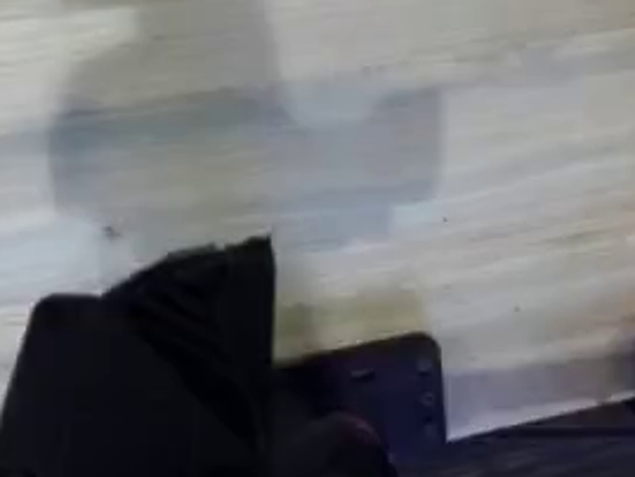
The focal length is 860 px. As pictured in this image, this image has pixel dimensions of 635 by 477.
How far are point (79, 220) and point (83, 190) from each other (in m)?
0.016

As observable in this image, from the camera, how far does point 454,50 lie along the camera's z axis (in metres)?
0.448

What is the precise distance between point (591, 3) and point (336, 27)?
14.1 cm

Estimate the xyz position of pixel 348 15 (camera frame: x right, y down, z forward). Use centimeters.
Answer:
(1.5, -11.2, 42.9)

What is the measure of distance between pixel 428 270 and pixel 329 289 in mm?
57

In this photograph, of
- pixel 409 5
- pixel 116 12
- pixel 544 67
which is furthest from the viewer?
pixel 544 67

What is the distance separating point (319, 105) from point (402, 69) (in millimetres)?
47

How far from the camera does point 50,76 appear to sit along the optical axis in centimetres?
40.1

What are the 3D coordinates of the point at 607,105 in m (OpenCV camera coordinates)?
(0.159, -0.074, 0.479)

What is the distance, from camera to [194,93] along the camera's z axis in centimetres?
42.1

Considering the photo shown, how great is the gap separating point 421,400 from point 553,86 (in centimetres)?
18.5

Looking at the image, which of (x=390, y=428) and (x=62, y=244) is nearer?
(x=62, y=244)

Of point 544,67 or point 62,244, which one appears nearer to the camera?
point 62,244

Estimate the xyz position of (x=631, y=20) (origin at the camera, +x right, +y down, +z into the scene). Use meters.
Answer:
(0.169, -0.118, 0.468)

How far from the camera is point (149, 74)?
0.413 meters

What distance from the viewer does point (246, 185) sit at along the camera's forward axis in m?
0.440

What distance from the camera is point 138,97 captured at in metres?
0.415

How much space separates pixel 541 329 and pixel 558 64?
5.98 inches

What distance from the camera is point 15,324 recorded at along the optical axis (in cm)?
43.0

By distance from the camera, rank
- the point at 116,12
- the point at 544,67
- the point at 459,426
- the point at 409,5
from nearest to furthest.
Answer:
1. the point at 116,12
2. the point at 409,5
3. the point at 544,67
4. the point at 459,426

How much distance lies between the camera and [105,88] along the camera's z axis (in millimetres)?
409

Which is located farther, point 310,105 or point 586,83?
point 586,83

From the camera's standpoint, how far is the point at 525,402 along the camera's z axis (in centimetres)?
52.0
